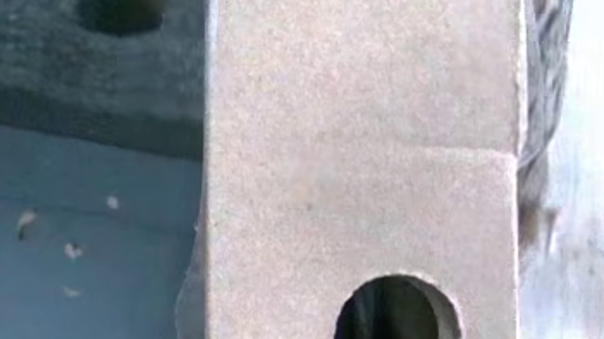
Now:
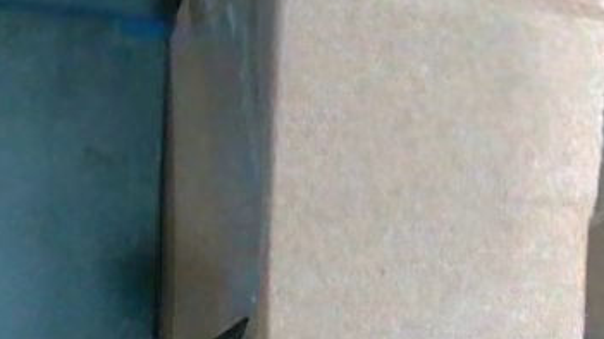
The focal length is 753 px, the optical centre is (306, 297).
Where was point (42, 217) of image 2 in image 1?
[154, 332]
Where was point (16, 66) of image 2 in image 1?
[155, 256]
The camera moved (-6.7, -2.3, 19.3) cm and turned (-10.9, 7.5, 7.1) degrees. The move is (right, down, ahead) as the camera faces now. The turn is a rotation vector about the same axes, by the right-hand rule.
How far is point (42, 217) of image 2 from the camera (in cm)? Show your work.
In image 1: (154, 332)
Lens distortion: small
With the camera's turn undone = (154, 332) rotated by (10.9, -7.5, -7.1) degrees = (43, 213)
Disparity in y = 213 − 217 = -4 px, too small to triangulate
Estimated depth ≈ 22.7 cm
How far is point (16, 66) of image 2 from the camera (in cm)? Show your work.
In image 1: (155, 256)
Lens distortion: small
With the camera's turn undone = (155, 256) rotated by (10.9, -7.5, -7.1) degrees = (30, 132)
Disparity in y = 132 − 66 = 66 px
Pixels from centre = 132 − 297 = -165 px
Depth = (focal length × move down − pixels from centre × move ahead) ÷ disparity = (753 × (-2.3) − (-165) × 19.3) ÷ 66 = (-1731.9 − (-3184.5)) ÷ 66 = 1452.6 ÷ 66 = 22.0 cm
